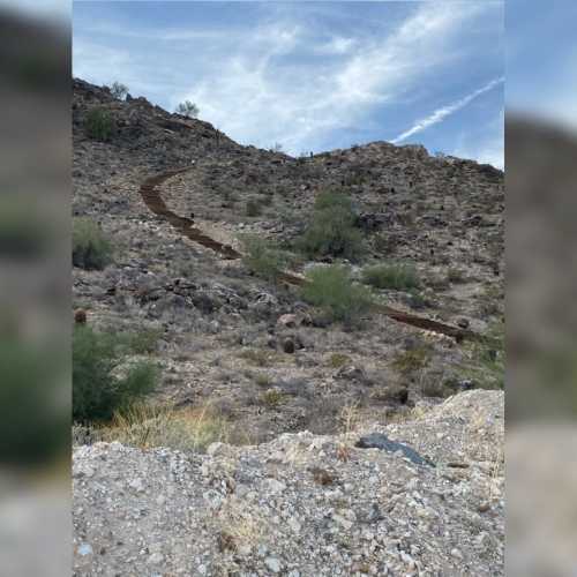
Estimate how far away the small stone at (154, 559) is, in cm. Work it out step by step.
Endpoints: (147, 559), (163, 559)
True size ~ 8.4 cm
Apparent size = 163 - 147 = 16 px
Focal length ~ 670 px
Depth = focal length * true size / apparent size = 670 * 8.4 / 16 = 351.8 cm
